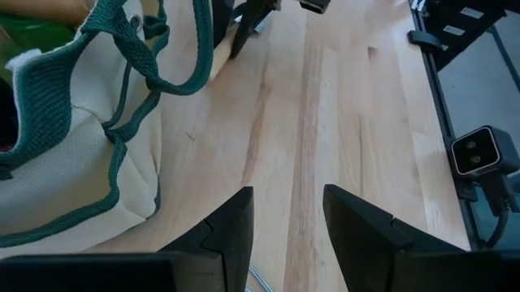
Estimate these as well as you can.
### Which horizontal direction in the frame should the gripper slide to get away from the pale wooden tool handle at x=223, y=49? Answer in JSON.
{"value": "right"}

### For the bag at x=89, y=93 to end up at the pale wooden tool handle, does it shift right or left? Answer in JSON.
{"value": "right"}

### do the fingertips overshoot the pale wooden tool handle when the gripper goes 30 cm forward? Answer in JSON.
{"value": true}

